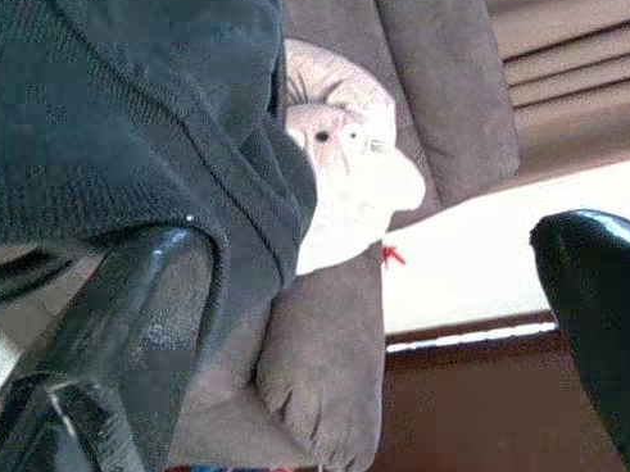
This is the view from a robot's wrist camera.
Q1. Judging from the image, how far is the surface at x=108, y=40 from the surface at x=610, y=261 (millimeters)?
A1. 96

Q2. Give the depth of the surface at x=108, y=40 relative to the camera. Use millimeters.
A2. 97

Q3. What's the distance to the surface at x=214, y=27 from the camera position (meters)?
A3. 0.132

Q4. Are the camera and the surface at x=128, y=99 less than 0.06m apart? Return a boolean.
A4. False

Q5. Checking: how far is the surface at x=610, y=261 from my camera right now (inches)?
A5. 3.2

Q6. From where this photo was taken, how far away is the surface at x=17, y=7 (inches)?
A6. 3.3

